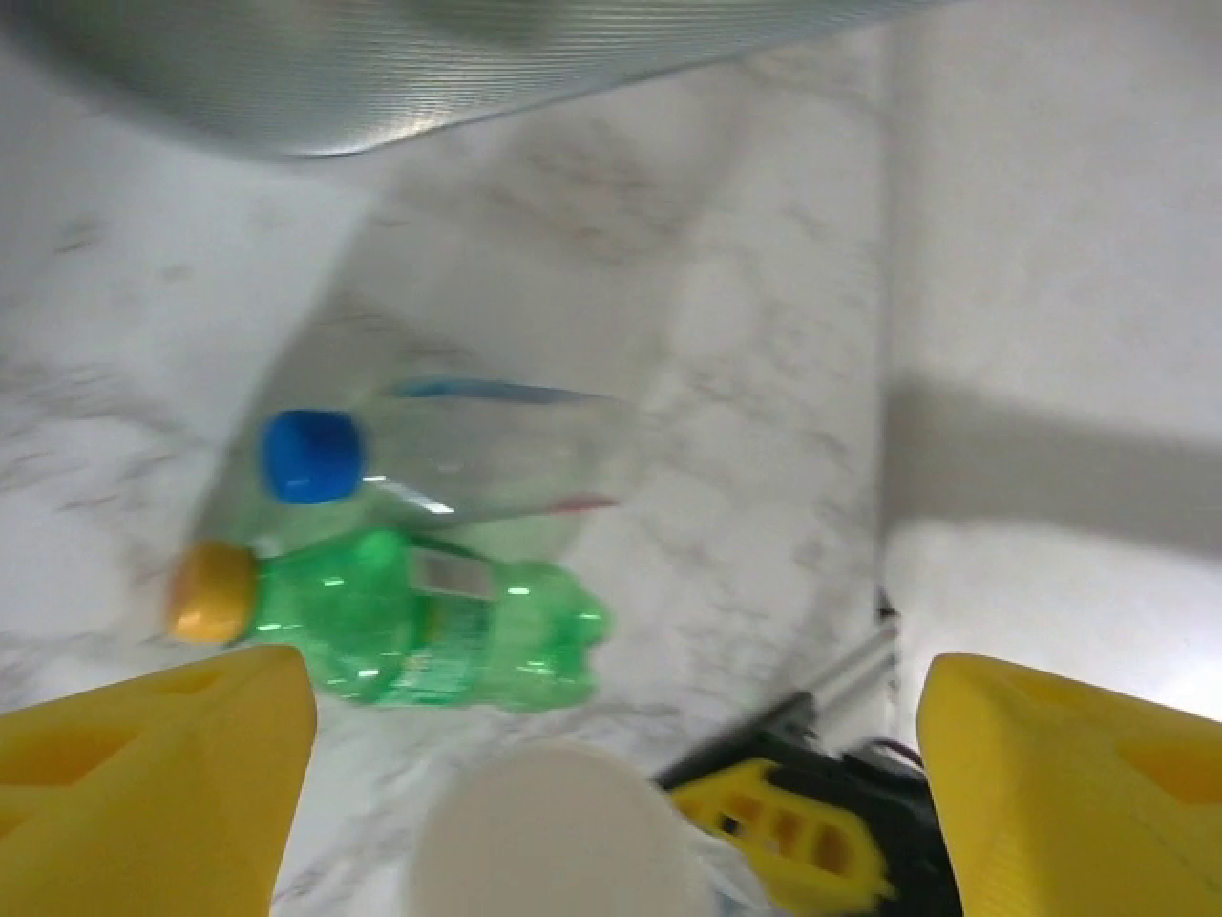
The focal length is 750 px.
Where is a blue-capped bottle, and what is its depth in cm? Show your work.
Pixel: (464, 449)
Edges: (441, 380), (455, 522)
Apparent span = sqrt((455 - 441)**2 + (522 - 380)**2) = 143 px
Real span ~ 6.2 cm
Depth = focal length * real span / apparent span = 750 * 6.2 / 143 = 32.5 cm
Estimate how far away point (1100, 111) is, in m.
0.63
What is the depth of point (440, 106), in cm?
19.6
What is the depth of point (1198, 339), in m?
0.60
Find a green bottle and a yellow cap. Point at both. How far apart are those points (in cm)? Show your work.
Green bottle: at (396, 619), depth ~ 24.4 cm
Yellow cap: at (210, 610), depth ~ 21.6 cm
Gap in the image plane ~ 4.7 cm
Depth gap = 24.4 - 21.6 = 2.8 cm
Total distance = sqrt(gap in the image plane**2 + depth gap**2) = sqrt(4.7**2 + 2.8**2) = 5.5 cm
